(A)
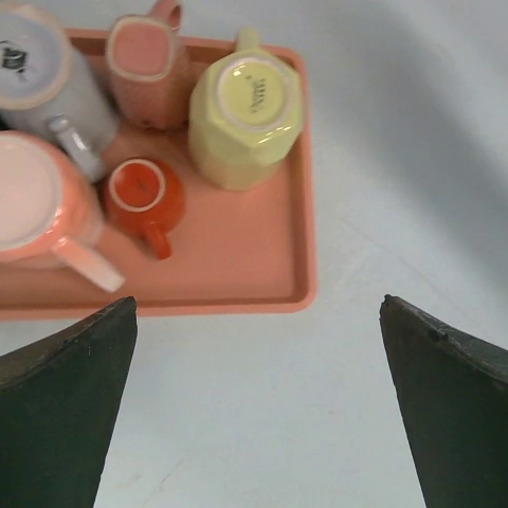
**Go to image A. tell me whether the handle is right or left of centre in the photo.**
Left.

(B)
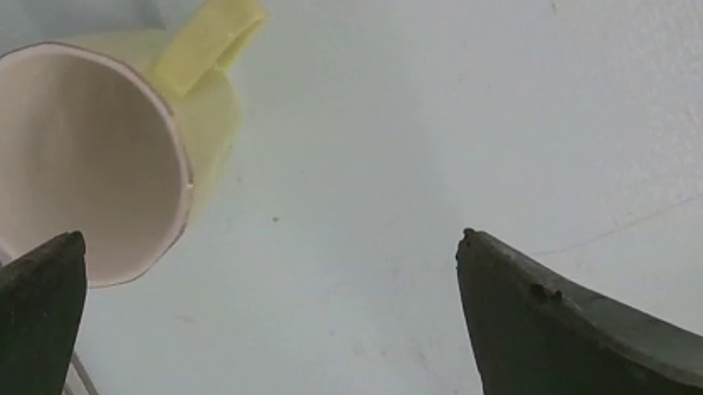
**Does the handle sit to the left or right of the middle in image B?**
Left.

